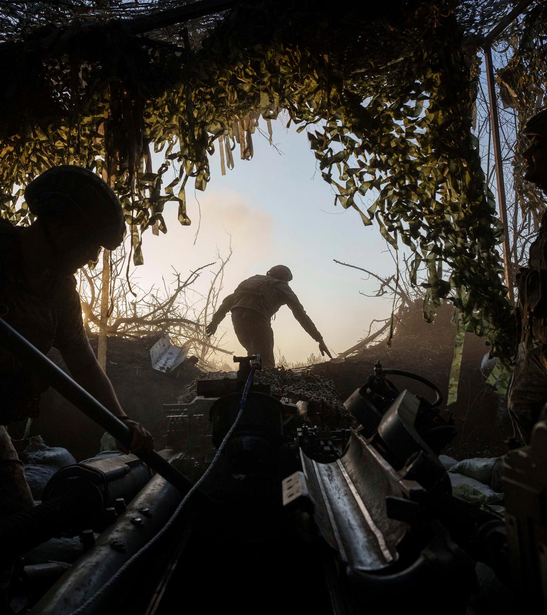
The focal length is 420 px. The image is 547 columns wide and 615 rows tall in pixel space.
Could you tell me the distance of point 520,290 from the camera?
107 inches

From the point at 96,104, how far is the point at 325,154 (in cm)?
167

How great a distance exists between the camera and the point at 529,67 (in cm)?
402

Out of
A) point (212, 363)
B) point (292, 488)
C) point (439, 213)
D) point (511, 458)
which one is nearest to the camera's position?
point (511, 458)

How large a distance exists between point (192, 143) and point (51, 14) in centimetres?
163

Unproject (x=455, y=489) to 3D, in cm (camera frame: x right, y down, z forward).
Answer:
(184, 184, 428)

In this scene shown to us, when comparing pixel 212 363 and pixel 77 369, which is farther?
pixel 212 363

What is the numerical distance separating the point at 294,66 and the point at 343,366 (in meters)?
6.78

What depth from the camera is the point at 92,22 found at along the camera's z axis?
3.03 metres

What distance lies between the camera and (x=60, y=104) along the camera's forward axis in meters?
3.04

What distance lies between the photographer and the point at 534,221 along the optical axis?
4707 mm

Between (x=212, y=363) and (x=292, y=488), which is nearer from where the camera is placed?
(x=292, y=488)

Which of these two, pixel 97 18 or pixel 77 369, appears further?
pixel 97 18

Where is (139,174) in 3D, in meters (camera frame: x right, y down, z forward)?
(-0.96, -0.96, 3.04)

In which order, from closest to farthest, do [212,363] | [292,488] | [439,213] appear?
1. [292,488]
2. [439,213]
3. [212,363]

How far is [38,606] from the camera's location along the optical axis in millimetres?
1449

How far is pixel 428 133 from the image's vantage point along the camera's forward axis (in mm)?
3000

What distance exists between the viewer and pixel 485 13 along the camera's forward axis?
369cm

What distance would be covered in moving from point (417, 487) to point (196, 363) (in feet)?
29.5

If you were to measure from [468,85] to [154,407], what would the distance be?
296 inches

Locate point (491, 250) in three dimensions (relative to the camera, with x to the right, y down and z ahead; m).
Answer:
(1.52, -0.40, 2.95)

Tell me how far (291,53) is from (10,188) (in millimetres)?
2371

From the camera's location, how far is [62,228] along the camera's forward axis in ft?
7.55
